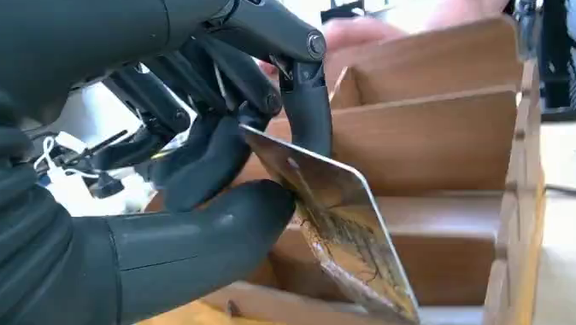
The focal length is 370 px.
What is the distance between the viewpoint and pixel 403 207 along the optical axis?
20.0 centimetres

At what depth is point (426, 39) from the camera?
8.25 inches

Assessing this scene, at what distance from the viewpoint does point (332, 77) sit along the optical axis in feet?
0.83

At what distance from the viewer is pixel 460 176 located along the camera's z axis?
18.6cm

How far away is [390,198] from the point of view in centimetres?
21.3

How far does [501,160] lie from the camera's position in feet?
0.57

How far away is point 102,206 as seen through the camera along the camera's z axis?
481 mm

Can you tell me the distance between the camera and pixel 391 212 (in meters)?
0.20
